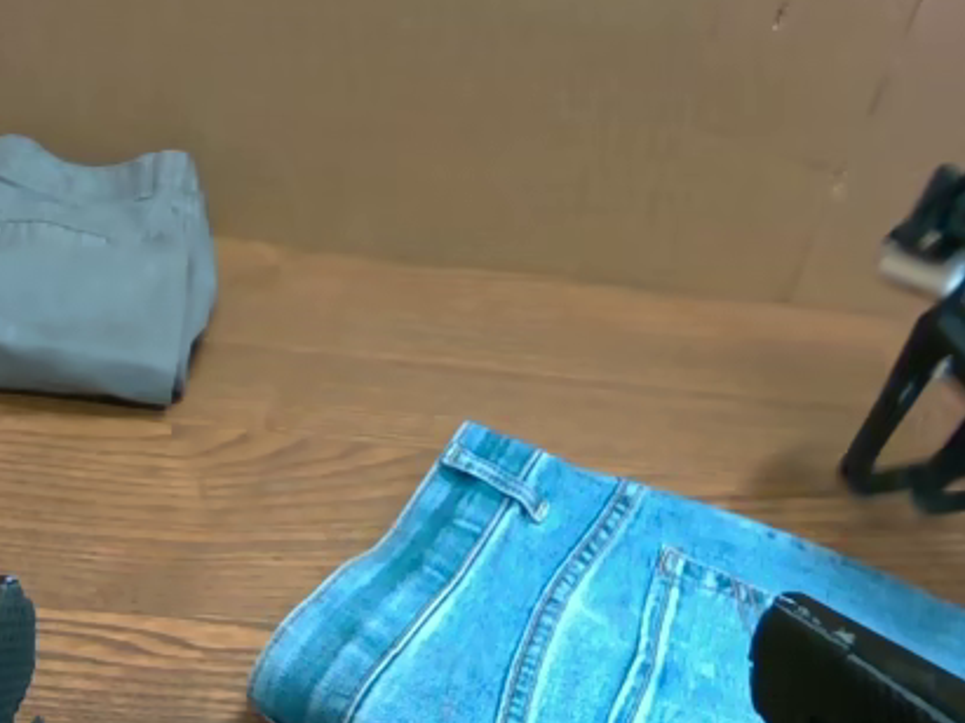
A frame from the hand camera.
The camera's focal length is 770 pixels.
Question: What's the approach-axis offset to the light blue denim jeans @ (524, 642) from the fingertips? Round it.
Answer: 13 centimeters

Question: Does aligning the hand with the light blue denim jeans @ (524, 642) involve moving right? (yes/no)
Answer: yes

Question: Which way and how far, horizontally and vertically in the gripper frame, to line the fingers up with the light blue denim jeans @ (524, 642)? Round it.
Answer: right 5 centimeters, down 14 centimeters

